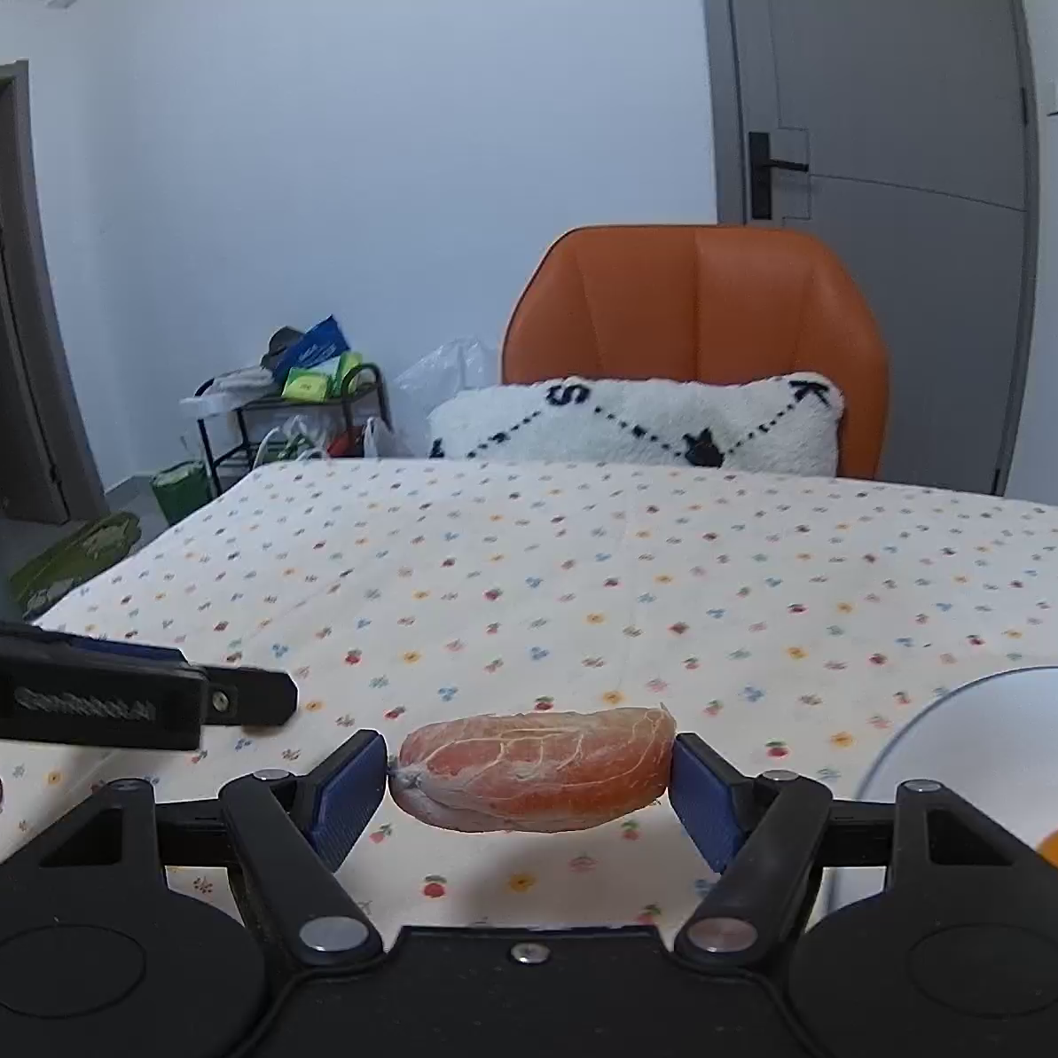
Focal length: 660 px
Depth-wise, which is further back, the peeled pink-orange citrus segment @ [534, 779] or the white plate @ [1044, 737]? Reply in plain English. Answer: Of the peeled pink-orange citrus segment @ [534, 779] and the white plate @ [1044, 737], the one sitting further away is the white plate.
